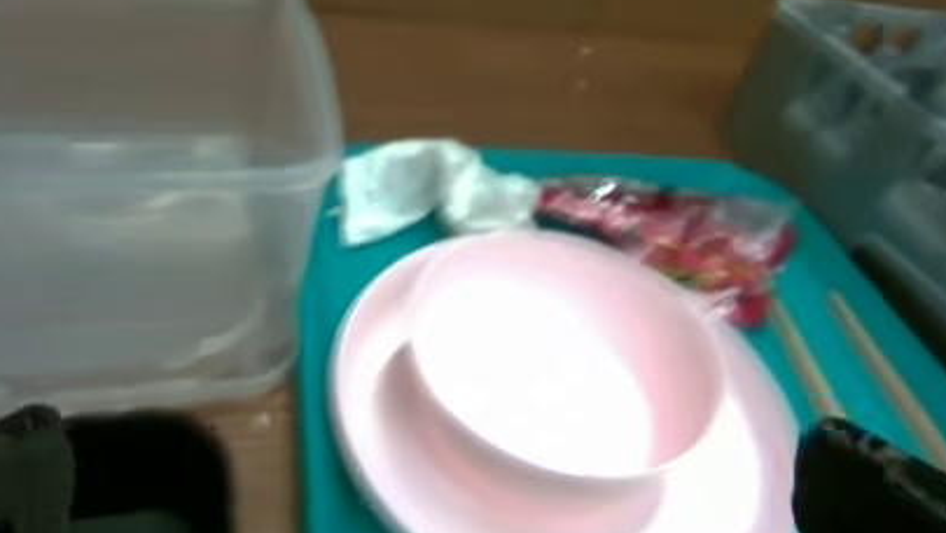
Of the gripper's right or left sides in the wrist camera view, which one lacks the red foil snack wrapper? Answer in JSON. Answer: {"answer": "left"}
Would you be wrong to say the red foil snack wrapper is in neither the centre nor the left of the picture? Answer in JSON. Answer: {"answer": "no"}
